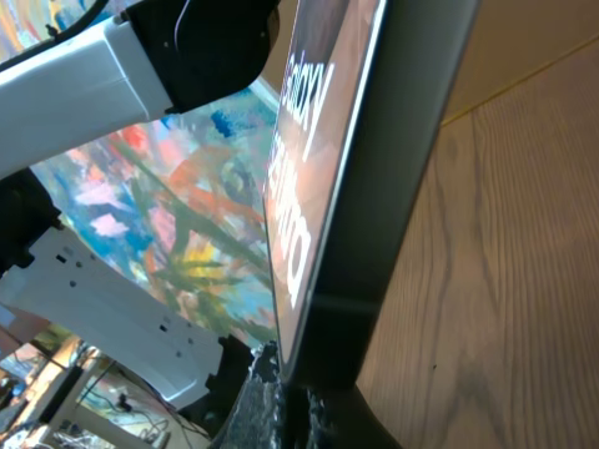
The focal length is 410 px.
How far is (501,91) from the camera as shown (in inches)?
26.68

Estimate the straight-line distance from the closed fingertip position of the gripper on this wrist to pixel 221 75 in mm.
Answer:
163

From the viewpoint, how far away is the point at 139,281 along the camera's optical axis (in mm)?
1391

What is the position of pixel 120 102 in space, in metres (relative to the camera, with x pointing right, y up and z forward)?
(-0.100, 0.068, 0.221)

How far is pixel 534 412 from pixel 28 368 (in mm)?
2479

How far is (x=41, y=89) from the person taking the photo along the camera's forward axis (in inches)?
8.50

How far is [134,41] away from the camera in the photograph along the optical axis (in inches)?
7.81

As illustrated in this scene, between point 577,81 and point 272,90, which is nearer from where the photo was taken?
point 577,81

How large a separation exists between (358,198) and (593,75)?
25.41 inches

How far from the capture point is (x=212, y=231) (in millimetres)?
1131

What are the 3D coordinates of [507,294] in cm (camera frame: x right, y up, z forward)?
(20.8, -7.1, 41.3)

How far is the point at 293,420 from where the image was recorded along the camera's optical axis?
0.064m

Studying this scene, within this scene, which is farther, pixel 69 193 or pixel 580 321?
pixel 69 193

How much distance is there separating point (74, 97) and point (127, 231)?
1.093 meters

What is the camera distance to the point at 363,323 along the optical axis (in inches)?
2.51

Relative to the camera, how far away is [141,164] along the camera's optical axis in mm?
1025

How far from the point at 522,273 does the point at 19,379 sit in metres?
2.560

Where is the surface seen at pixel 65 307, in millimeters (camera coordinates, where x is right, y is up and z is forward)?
(-186, -66, 314)

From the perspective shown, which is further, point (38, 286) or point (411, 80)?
point (38, 286)

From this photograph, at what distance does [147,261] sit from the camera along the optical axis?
1301mm

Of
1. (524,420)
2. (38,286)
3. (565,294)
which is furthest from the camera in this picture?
(565,294)

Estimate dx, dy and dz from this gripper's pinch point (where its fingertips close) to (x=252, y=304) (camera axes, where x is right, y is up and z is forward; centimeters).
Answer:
(-14.8, -22.6, 121.2)

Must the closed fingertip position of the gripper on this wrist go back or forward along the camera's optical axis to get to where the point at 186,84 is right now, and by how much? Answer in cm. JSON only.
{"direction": "forward", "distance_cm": 11.5}

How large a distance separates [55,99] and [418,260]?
45.4 centimetres

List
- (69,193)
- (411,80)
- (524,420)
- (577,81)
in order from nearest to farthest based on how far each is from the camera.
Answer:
(411,80), (524,420), (577,81), (69,193)

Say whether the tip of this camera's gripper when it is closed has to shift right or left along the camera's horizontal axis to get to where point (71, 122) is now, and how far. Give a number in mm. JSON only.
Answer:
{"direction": "left", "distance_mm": 129}

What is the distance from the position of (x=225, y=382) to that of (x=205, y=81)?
0.276 meters
